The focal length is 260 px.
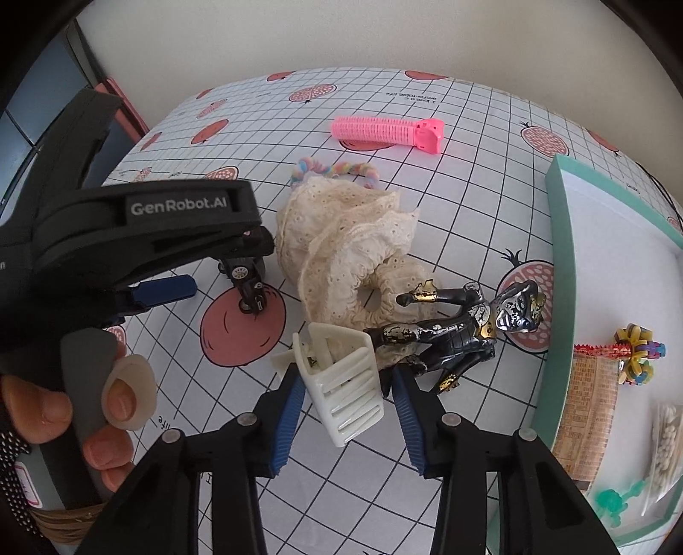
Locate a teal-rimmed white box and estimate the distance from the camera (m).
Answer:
[559, 273], 0.128 m

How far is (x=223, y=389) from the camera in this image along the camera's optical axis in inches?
6.06

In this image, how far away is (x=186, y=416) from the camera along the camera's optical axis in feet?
0.493

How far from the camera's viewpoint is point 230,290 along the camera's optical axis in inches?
7.17

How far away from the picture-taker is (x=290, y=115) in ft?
0.903

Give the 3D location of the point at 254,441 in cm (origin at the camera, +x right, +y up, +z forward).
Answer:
(-2.8, -4.2, 6.8)

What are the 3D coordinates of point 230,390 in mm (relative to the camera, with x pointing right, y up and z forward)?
(-76, -59, 153)

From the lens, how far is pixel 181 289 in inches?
6.72

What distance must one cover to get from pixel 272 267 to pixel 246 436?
0.439 feet

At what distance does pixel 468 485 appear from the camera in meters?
0.048

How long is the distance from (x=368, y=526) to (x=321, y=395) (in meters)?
0.094

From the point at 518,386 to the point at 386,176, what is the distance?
0.181 m

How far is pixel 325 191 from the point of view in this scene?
152 mm

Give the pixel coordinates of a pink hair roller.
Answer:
(388,129)

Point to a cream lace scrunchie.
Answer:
[341, 252]

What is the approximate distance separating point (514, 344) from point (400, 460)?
0.093m

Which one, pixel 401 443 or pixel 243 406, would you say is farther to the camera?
pixel 243 406

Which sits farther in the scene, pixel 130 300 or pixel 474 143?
pixel 474 143

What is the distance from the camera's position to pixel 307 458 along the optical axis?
0.129 metres

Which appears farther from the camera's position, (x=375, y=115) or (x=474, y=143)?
(x=375, y=115)
